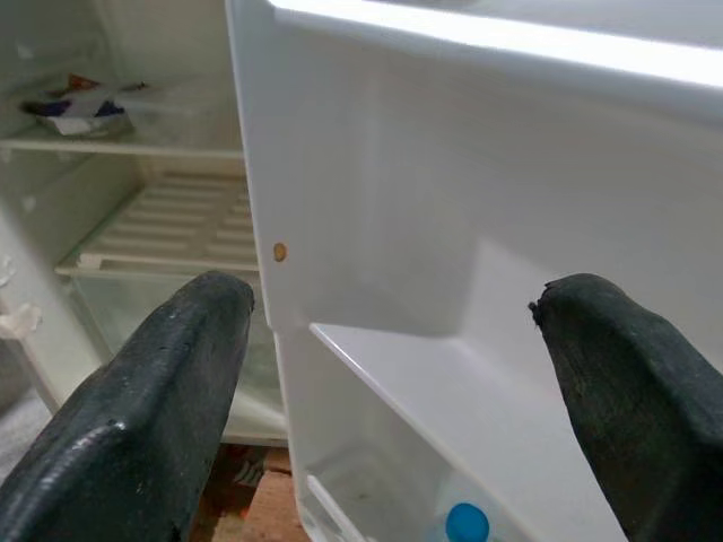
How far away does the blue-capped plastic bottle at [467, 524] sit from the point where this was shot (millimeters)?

Estimated at 339 millimeters.

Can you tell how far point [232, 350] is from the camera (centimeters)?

It's roughly 8.6 centimeters from the lens.

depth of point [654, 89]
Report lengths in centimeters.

11.2 centimeters from the camera.

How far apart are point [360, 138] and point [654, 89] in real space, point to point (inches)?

I get 7.4 inches.

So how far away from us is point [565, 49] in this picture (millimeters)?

122 millimeters or so.

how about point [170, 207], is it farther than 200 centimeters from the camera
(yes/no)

No.

